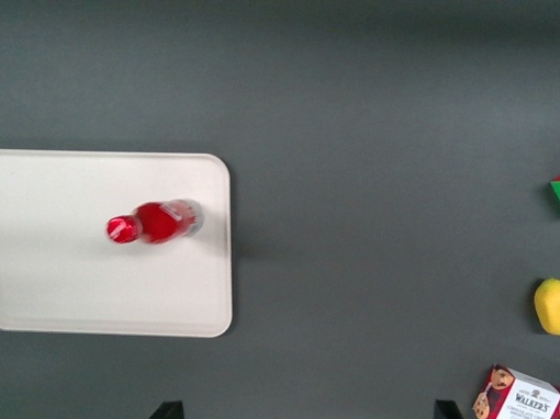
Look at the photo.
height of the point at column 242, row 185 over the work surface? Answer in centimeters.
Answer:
0.0 centimeters
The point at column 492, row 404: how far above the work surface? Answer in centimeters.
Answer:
3.9 centimeters
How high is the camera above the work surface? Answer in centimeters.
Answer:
61.4 centimeters
